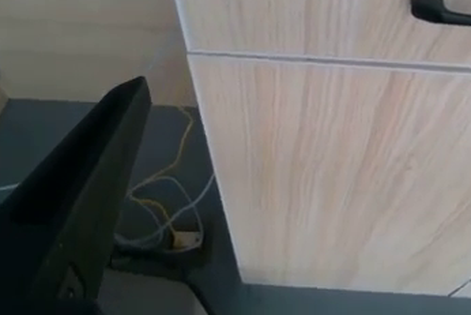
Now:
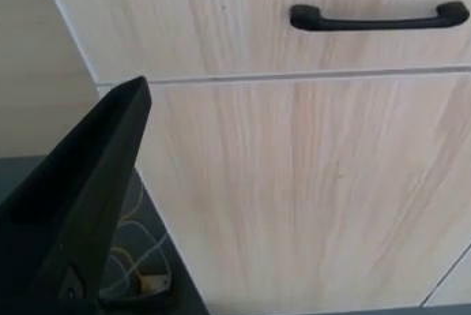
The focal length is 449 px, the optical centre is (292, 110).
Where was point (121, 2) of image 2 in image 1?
out of view
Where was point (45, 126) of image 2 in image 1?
[92, 73]
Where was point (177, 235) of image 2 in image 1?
[229, 200]
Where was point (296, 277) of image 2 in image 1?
[335, 255]
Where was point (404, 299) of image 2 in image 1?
[436, 287]
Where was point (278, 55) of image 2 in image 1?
[382, 41]
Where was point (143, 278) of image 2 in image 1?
[176, 234]
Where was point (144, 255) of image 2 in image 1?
[179, 212]
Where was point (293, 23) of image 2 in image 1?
[412, 12]
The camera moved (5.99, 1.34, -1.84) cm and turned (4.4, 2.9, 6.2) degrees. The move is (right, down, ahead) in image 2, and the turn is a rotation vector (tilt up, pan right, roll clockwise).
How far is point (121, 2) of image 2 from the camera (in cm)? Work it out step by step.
Match in image 1: out of view, so can't triangulate
Estimated depth ≈ 31.3 cm
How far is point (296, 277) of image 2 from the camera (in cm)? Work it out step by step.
Match in image 1: (335, 255)
Lens distortion: small
With the camera's turn undone = (335, 255) rotated by (-4.4, -2.9, -6.2) degrees = (331, 289)
Shift in x = 331 - 296 = 35 px
Pixels from centre = 331 - 292 = 39 px
Depth = (focal length * move right - pixels from centre * move ahead) / shift = (449 * 5.99 - 39 * (-1.84)) / 35 = (2689.51 - (-71.76)) / 35 = 2761.27 / 35 = 78.9 cm
